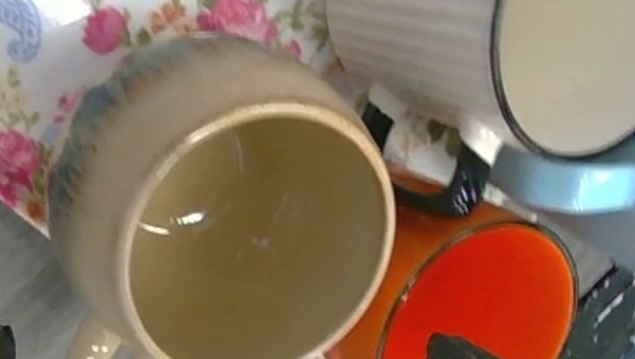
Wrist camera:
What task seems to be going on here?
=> Probably picking up or arranging mugs
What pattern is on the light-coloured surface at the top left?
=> Pink flowers with green leaves
Compare the depth of the spot at pixel (504, 63) and the spot at pixel (42, 305). Which is farther?
=> spot at pixel (42, 305)
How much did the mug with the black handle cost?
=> Can't tell from the photo
What's the camera's distance to the spot at pixel (258, 342), in centimeters?
=> 23.0
Is the beige cup near (224, 240) in excess of 20 cm from the lens?
=> yep
Give the depth of the spot at pixel (7, 48) relative to the camera. Give it in centimeters.
=> 24.2
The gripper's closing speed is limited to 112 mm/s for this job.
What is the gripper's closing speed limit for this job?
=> 112 mm/s
